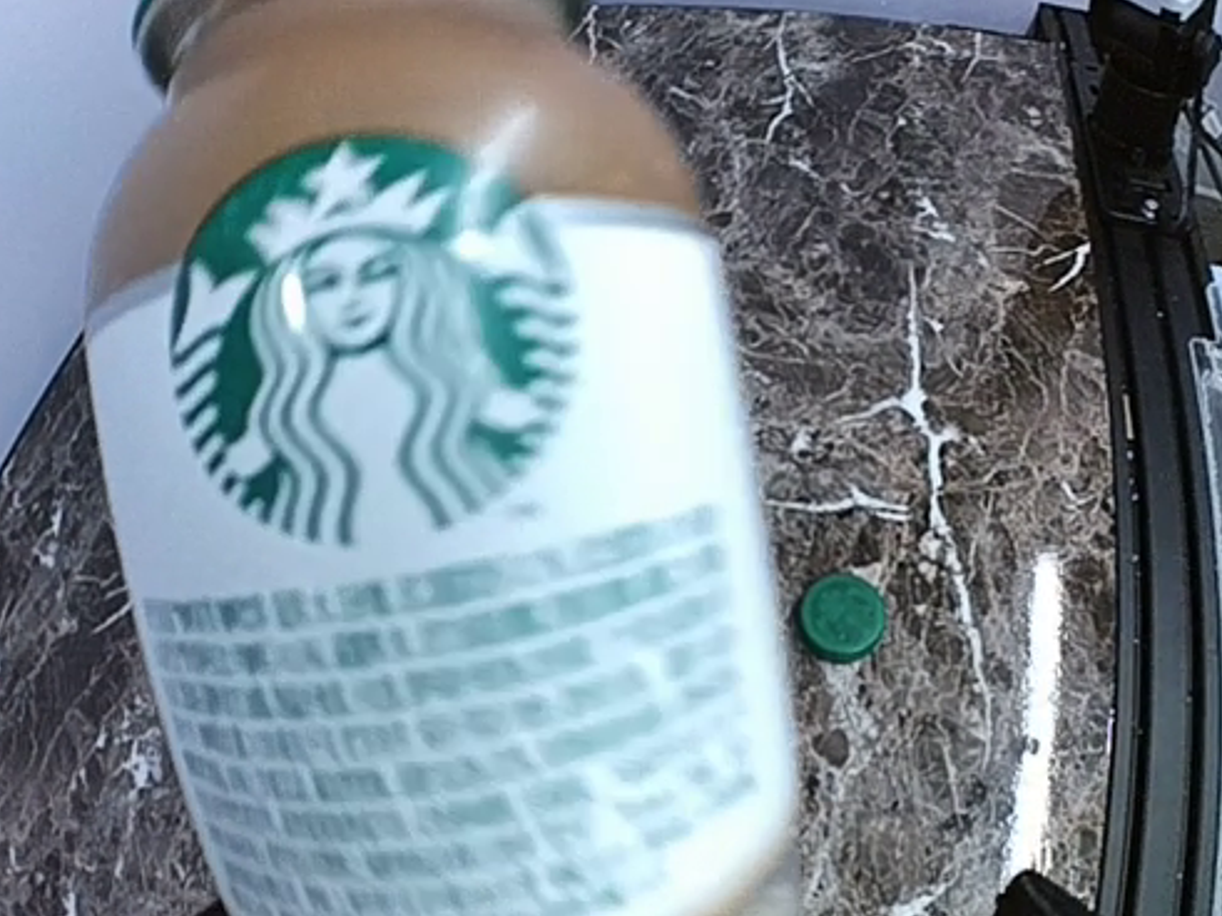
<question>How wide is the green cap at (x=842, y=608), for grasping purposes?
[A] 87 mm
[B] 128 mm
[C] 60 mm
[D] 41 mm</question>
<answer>D</answer>
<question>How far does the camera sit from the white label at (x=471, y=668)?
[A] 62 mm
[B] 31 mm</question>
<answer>A</answer>
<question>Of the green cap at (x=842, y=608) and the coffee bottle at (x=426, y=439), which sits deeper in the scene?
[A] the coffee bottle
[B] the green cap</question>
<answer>B</answer>
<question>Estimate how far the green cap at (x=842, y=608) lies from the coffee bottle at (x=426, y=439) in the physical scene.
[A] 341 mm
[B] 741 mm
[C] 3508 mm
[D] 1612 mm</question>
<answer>A</answer>
